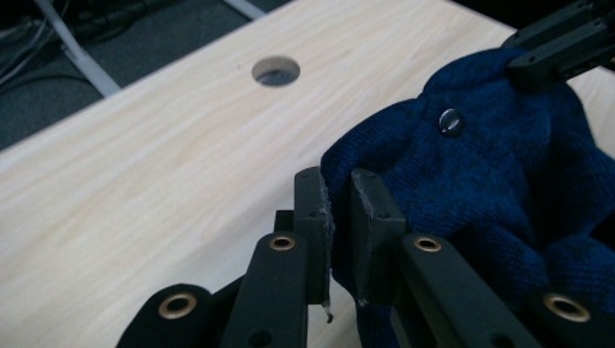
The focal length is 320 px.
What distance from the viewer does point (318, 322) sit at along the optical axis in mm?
197

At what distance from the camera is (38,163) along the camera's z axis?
26.2cm

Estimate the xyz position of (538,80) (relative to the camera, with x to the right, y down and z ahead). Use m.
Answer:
(0.117, -0.048, 0.158)

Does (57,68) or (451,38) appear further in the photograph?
(57,68)

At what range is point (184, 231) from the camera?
230 mm

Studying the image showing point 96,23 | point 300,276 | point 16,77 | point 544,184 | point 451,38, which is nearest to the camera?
point 300,276

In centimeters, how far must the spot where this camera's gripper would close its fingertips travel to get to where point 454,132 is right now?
5.9

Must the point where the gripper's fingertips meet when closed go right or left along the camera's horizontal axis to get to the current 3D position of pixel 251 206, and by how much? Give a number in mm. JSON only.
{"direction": "left", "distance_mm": 52}

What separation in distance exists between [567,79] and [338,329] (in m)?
0.18

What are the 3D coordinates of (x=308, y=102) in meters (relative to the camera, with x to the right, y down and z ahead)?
(0.001, -0.069, 0.303)

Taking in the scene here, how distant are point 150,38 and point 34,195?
1516mm

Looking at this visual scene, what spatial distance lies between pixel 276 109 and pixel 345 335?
19.8cm

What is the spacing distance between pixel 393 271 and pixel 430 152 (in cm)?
6.3

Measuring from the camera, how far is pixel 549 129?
15.4 centimetres

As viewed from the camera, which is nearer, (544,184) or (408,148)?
(408,148)

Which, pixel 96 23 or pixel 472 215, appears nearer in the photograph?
pixel 472 215

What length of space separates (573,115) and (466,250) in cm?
12.1

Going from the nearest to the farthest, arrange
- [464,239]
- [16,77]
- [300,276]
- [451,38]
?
[300,276] < [464,239] < [451,38] < [16,77]

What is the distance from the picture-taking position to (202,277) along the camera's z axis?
211 mm

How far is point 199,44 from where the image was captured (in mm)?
1476

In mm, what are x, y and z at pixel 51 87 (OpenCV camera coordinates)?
(-1061, -359, 1294)

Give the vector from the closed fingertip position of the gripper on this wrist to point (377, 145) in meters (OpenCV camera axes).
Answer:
(0.016, -0.018, 0.002)

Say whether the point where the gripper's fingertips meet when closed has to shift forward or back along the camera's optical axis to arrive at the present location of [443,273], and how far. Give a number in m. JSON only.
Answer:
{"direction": "back", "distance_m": 0.053}

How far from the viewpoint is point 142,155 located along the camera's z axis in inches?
10.48

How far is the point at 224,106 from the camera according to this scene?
29.8 cm

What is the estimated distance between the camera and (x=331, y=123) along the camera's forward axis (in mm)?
287

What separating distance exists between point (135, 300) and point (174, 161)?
0.363 feet
